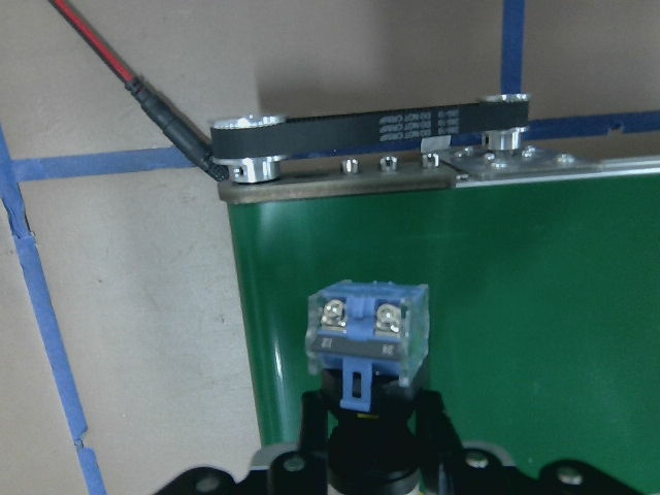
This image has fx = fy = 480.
Is the black connector at 175,128 beyond where the jaws end up after a 4.5 centimeters advance along their pointing direction?
yes
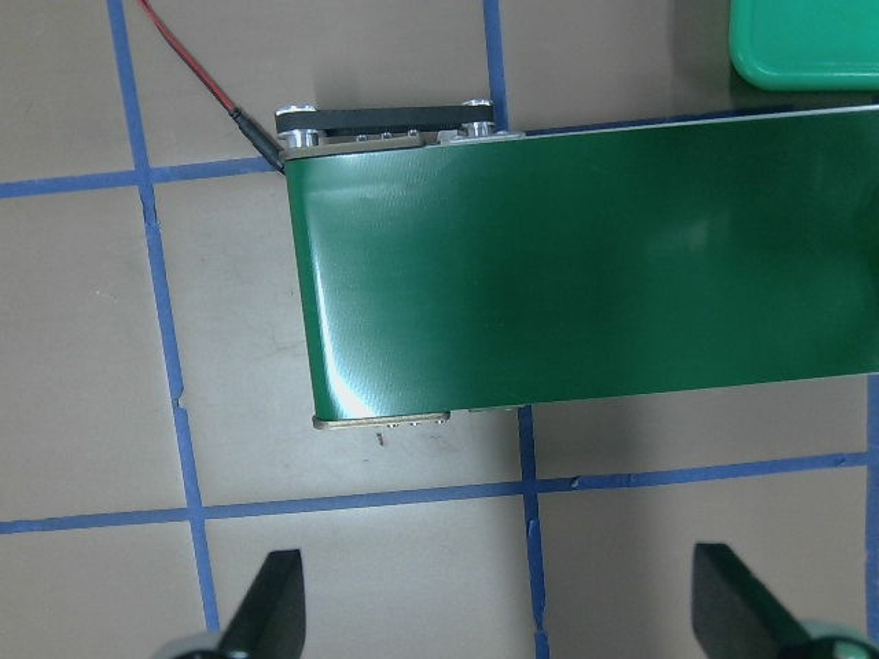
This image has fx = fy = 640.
Is the green tray at 789,44 beyond where the jaws end up after a 10 centimeters advance along their pointing direction?
yes
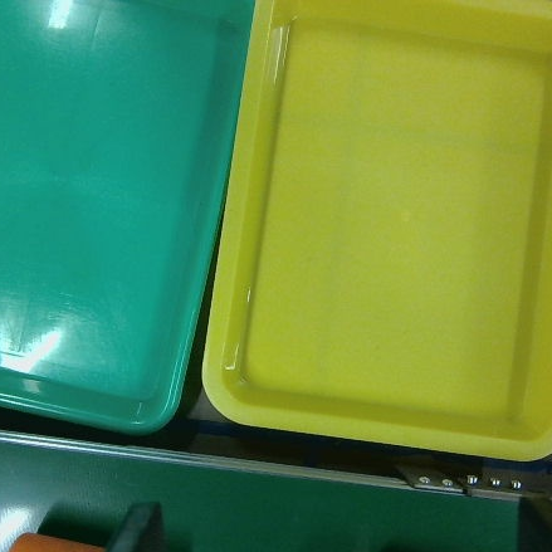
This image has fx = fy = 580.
Is the green tray at 62,128 beyond where the jaws end up after a 55 centimeters advance along their pointing direction?
no
